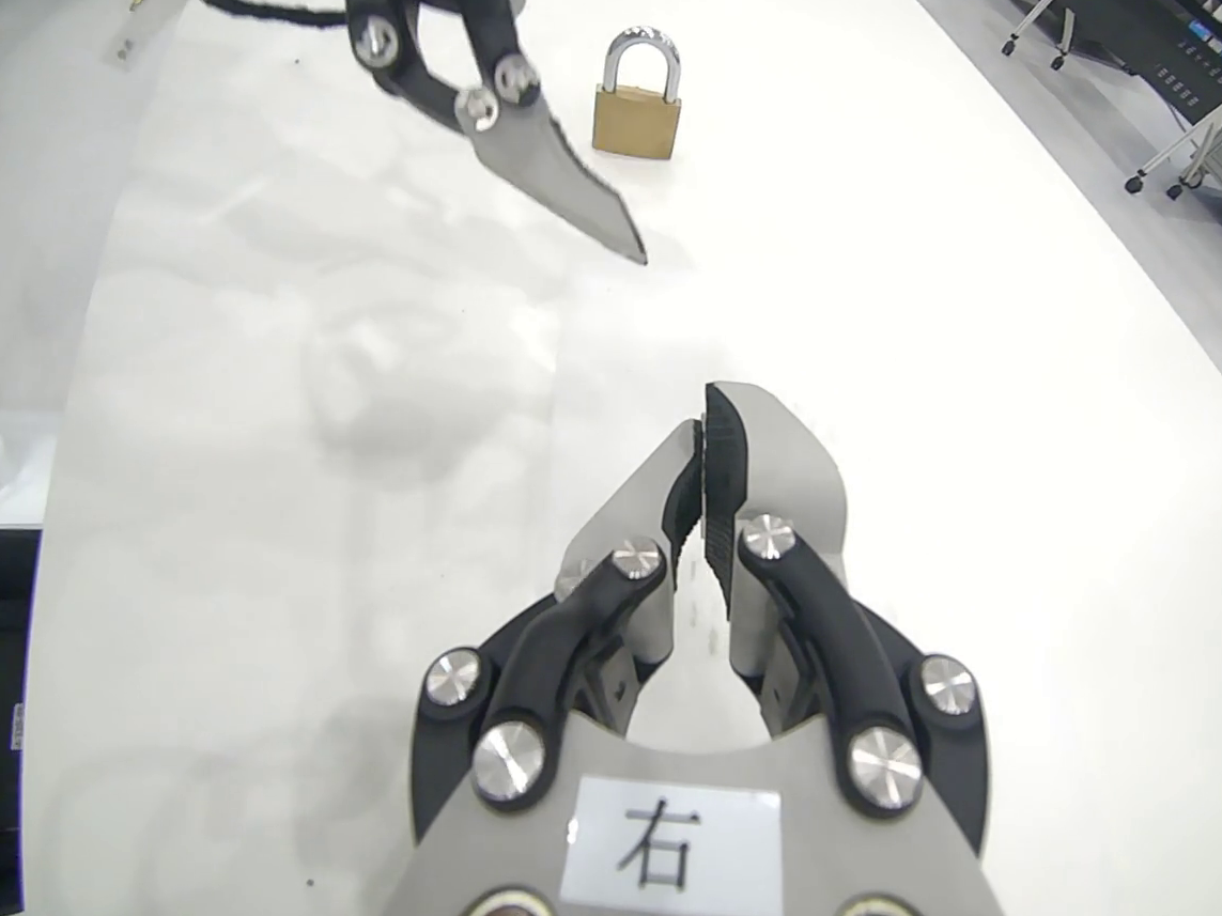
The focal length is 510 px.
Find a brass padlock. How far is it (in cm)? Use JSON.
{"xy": [633, 122], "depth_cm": 26.7}
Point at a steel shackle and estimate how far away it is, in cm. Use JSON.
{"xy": [643, 35], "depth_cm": 23.6}
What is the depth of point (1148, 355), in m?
0.303
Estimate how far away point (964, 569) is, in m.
0.203
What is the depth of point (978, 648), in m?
0.189
